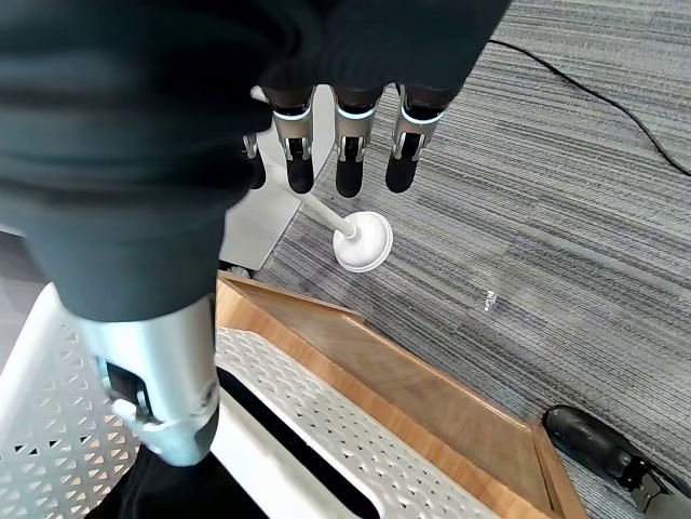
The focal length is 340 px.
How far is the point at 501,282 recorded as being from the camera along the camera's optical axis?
613 mm

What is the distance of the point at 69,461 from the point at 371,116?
0.272m

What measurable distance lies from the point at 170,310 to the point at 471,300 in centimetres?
63.5

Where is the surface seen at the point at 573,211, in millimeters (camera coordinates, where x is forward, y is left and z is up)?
(590, -429, 108)

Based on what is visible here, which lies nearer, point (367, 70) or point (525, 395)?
point (367, 70)

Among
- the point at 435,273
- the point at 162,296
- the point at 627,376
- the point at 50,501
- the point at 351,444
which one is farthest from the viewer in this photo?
the point at 435,273

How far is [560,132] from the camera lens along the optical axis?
0.627 meters

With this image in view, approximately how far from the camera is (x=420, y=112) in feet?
0.420

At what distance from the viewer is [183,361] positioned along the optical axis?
0.075m

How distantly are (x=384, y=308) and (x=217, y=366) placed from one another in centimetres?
55.9

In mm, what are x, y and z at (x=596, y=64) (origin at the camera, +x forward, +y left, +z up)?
(624, -500, 389)

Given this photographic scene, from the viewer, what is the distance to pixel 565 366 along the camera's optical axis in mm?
546

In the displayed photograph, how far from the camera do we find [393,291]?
703 millimetres

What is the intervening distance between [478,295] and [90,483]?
1.970ft

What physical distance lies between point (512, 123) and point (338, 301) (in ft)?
1.645

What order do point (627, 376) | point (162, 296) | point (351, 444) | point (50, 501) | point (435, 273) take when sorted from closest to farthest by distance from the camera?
point (162, 296) → point (351, 444) → point (50, 501) → point (627, 376) → point (435, 273)

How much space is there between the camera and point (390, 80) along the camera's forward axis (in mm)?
80

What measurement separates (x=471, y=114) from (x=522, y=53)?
152 millimetres

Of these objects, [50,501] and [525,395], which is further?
[525,395]

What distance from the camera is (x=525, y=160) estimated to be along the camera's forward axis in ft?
2.111

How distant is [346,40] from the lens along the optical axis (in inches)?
2.62

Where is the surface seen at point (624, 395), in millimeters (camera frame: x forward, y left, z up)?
(505, -448, -184)

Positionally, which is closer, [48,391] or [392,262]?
[48,391]
